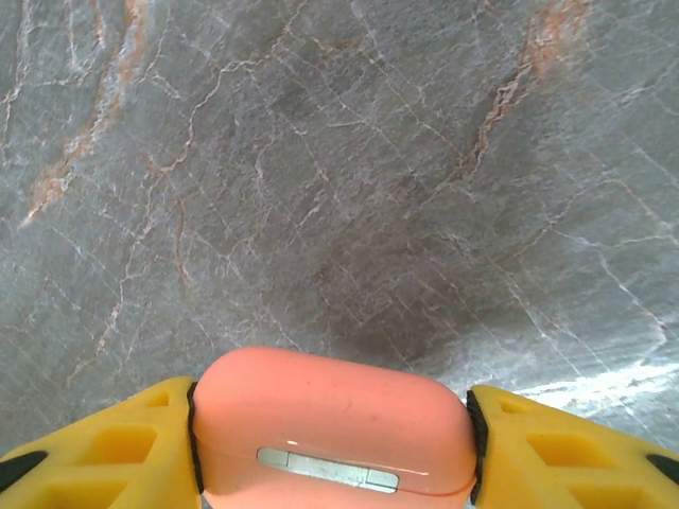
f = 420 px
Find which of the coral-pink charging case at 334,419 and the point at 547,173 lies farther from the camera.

point at 547,173

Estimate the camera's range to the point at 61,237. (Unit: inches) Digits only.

6.0

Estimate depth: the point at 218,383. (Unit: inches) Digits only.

3.1

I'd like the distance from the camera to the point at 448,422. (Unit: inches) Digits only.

3.0

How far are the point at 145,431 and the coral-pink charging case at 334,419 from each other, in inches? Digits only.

1.3

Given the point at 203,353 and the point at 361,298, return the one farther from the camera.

point at 203,353

